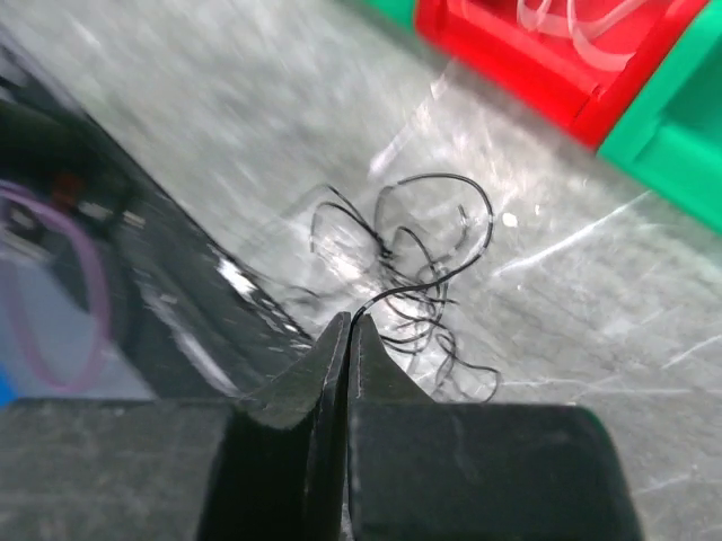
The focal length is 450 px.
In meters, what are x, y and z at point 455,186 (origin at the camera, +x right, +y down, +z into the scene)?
(0.050, -0.048, 0.262)

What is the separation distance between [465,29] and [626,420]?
215 mm

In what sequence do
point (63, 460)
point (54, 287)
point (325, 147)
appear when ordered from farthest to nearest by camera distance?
1. point (54, 287)
2. point (325, 147)
3. point (63, 460)

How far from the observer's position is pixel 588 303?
232 mm

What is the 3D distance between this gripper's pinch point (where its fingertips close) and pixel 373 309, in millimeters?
126

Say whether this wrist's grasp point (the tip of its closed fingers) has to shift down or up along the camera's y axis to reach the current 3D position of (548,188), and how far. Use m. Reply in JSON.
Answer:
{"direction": "up", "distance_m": 0.062}

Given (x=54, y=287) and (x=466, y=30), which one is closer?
(x=466, y=30)

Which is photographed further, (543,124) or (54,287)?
(54,287)

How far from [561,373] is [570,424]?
0.223 meters

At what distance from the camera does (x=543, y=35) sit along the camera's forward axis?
241mm

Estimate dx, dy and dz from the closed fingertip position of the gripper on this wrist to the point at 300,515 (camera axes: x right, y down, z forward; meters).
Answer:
(-0.004, 0.015, -0.089)

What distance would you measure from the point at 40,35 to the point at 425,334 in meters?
0.458

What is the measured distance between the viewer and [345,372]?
96 mm

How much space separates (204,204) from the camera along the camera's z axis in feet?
1.080

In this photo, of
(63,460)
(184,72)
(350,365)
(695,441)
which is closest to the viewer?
(63,460)

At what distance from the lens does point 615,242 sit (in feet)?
0.751

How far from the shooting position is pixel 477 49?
0.742ft

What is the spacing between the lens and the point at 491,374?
247 millimetres

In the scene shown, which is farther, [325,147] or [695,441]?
[325,147]

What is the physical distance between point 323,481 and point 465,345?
0.662ft

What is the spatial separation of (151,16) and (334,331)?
0.372m

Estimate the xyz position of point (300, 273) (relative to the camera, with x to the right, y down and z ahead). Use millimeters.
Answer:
(-46, 3, 296)

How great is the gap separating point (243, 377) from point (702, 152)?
28.2cm

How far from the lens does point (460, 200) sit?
26.0 cm

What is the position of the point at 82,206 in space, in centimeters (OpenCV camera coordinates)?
(-23.9, -5.1, 36.7)

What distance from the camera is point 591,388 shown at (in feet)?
0.749

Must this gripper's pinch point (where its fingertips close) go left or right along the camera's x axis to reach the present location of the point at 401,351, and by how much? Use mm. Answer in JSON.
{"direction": "right", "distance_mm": 24}
